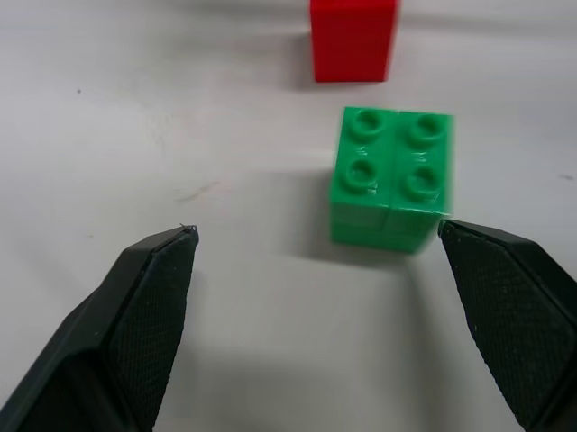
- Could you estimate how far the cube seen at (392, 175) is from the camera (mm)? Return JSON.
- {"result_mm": 102}
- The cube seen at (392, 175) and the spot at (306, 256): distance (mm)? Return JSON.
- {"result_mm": 43}
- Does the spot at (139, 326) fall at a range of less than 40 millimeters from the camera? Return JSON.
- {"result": false}
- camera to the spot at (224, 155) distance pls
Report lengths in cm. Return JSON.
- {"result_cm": 14.9}
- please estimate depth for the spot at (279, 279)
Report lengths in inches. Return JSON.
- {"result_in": 5.0}
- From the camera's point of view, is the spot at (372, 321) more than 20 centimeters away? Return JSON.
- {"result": false}
